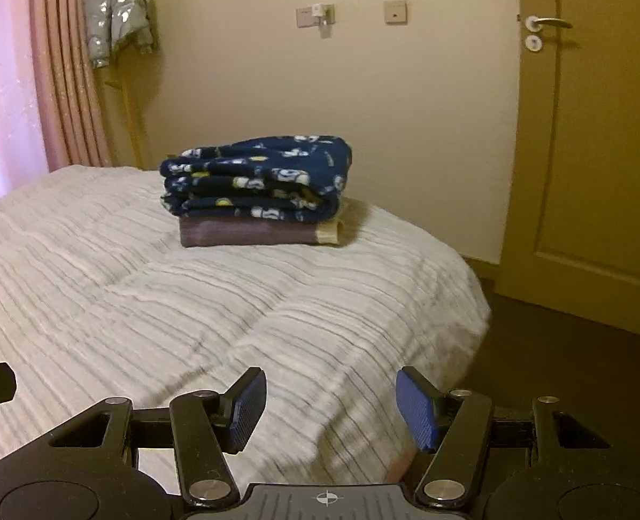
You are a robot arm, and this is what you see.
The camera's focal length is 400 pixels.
**Question:** what's the real distance point (194,163) to point (270,342)
Roughly is fine.
**Answer:** Looks like 36 centimeters.

**Question:** Would you say point (270,342) lies more than 60 centimeters from where the camera is?
**Answer:** no

**Question:** camera to point (21,125) distance pls
Roughly is fine.
**Answer:** Somewhere near 143 centimeters.

**Question:** Quick one: point (408,157) nearer the lens than point (36,187)?
**Answer:** no

**Question:** please estimate depth for point (194,163)
Roughly is fine.
**Answer:** Maybe 64 centimeters.

**Question:** What's the z-distance of point (388,253) from the camera? Roughly is fine.
**Answer:** The camera is 58 centimeters from point (388,253).

**Question:** Quick one: depth of point (103,376)? Roughly is fine.
**Answer:** Depth: 39 centimeters.

